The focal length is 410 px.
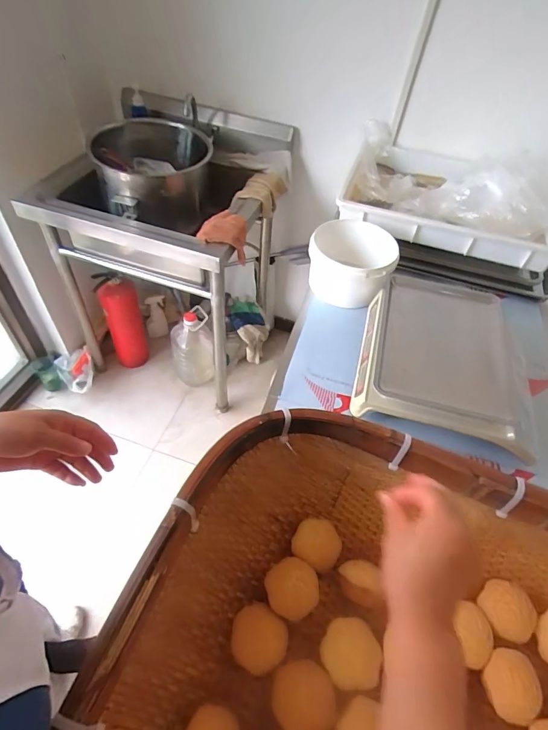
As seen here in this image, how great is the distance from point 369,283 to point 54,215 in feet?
2.611

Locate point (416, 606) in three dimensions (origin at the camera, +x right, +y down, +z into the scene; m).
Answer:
(0.108, 0.182, 0.308)

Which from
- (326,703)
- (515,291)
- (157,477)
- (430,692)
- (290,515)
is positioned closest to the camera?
(430,692)

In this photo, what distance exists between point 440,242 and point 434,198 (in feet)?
0.448

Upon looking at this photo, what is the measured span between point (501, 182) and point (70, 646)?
4.283 feet

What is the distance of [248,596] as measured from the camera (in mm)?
550

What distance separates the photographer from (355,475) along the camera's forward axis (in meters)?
0.612

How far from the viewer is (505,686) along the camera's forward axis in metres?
0.491

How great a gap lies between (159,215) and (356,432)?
39.87 inches

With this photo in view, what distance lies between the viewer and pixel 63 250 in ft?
3.850

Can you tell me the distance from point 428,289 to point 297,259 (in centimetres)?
92.7

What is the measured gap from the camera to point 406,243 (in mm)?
1099

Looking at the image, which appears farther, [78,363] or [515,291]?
[78,363]

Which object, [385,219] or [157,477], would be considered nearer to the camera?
[385,219]

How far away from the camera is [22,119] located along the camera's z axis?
3.593 feet

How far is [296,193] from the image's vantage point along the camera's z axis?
1.476m

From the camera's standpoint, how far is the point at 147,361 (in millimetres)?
1710

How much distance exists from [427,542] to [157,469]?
4.173 feet

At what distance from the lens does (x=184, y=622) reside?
0.485 metres

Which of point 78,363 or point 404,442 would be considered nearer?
point 404,442

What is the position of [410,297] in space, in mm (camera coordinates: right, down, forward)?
(292, -144, 870)

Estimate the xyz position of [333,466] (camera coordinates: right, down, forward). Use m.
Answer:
(0.089, 0.152, 0.610)

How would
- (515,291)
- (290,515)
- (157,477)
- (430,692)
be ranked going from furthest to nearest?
(157,477) > (515,291) > (290,515) > (430,692)
